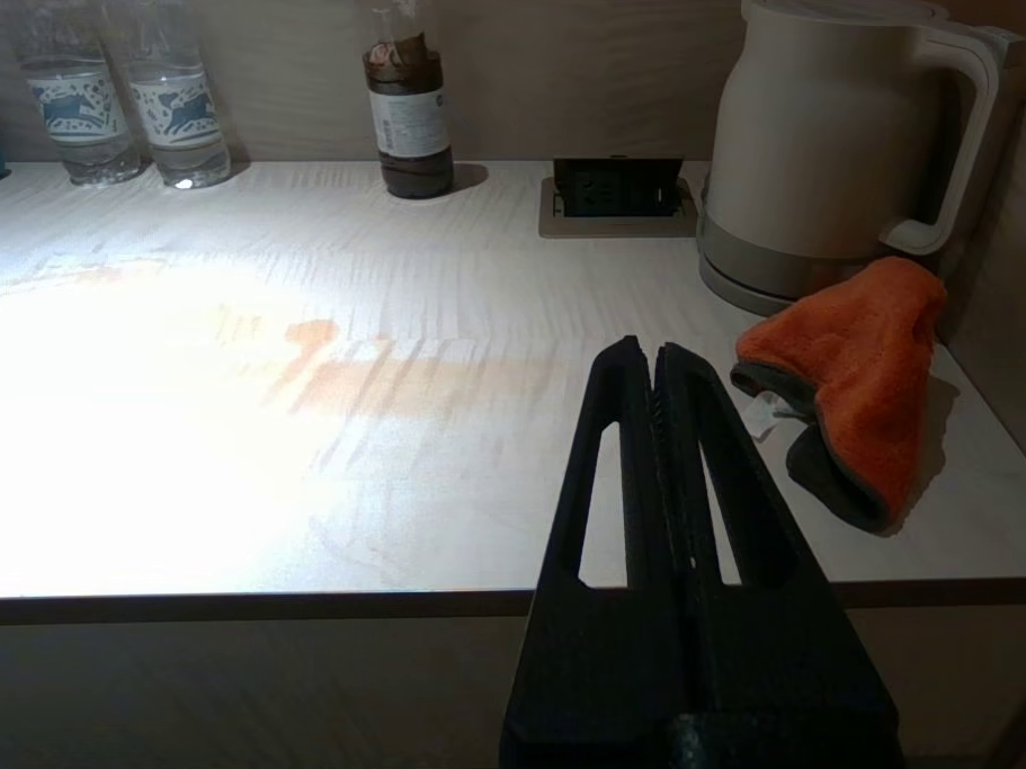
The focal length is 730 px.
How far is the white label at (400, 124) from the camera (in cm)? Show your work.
Real size ≈ 5.8 cm
Endpoints: (375, 127), (444, 119)
Size in pixels = √((444 − 375)² + (127 − 119)²) = 69 px
Depth = focal length × real size ÷ size in pixels = 730 × 5.8 ÷ 69 = 61.4 cm
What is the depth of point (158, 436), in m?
0.387
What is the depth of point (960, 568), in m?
0.328
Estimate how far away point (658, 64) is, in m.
0.657
